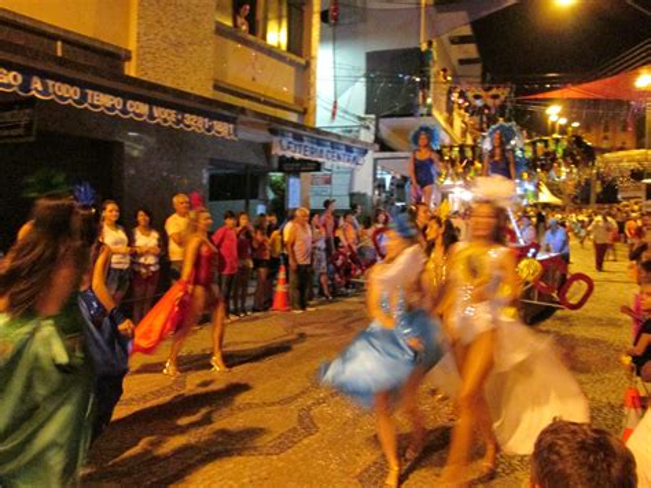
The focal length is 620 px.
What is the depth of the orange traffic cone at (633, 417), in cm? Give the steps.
Edges: (631, 386), (626, 441)
Physical size ≈ 33.3 cm
Apparent size = √((631 - 626)² + (441 - 386)²) = 55 px
Depth = focal length · physical size / apparent size = 620 · 33.3 / 55 = 375.4 cm
